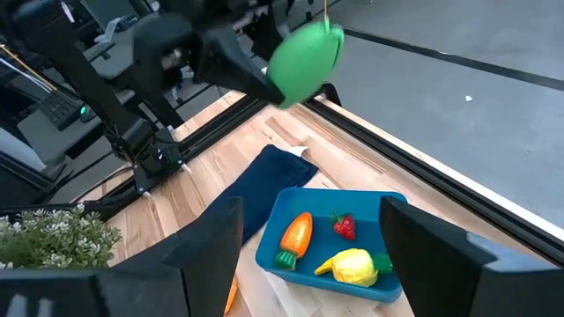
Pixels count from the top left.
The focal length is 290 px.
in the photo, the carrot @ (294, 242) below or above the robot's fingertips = below
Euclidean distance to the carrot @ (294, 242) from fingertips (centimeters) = 32
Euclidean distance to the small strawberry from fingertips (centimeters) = 31
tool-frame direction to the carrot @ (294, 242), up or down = down
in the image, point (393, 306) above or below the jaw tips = below
